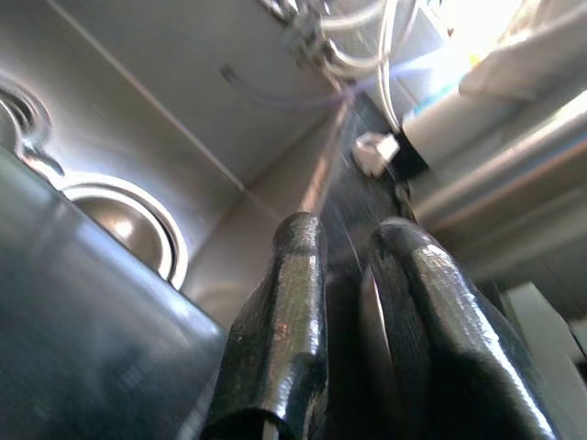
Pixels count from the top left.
<question>Tell which is farther away: the surface at (394, 245) or the surface at (40, 105).</question>
<answer>The surface at (40, 105).</answer>
<question>I'd like the distance from the camera to the surface at (14, 74). Measure in centimetres.</question>
<answer>About 42.2 centimetres.</answer>
<question>quick q: the surface at (357, 76) under 20 centimetres from the cam? Return a boolean.</question>
<answer>False</answer>
<question>Guess how far the surface at (405, 77) is from the lens. Measure in centimetres.</question>
<answer>About 49.5 centimetres.</answer>
<question>Estimate the camera's range to the surface at (172, 120). Measure in centimetres.</question>
<answer>About 56.4 centimetres.</answer>
